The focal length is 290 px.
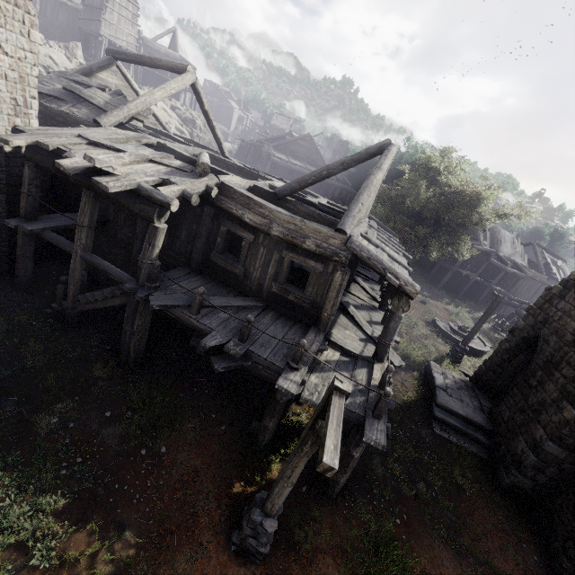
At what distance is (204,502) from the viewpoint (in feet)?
21.5

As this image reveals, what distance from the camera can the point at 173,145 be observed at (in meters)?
13.0

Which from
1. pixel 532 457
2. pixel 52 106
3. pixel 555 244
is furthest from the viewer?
pixel 555 244

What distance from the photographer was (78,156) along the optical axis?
705 centimetres

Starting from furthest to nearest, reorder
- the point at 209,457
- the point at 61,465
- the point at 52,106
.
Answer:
the point at 52,106, the point at 209,457, the point at 61,465

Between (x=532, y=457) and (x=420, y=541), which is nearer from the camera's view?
(x=420, y=541)

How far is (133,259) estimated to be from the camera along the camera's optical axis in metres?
10.6

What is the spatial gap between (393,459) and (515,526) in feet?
14.4

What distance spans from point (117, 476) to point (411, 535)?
7602 millimetres

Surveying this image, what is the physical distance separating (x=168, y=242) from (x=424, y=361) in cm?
1488

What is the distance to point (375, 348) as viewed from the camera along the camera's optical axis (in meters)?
9.05

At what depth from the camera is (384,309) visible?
510 inches

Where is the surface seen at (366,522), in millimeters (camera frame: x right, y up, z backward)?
(2053, -6135, -7508)

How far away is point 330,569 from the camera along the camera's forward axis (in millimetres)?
6438

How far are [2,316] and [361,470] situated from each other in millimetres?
11694

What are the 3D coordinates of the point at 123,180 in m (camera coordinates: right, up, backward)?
(-3.94, 2.58, -6.91)

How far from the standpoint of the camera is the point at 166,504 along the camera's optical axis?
639 cm

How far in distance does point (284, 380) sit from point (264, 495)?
7.67ft

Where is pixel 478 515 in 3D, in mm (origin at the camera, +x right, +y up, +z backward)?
(6184, -7377, -9312)

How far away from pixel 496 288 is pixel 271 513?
3244 centimetres

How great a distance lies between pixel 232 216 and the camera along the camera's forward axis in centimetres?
923
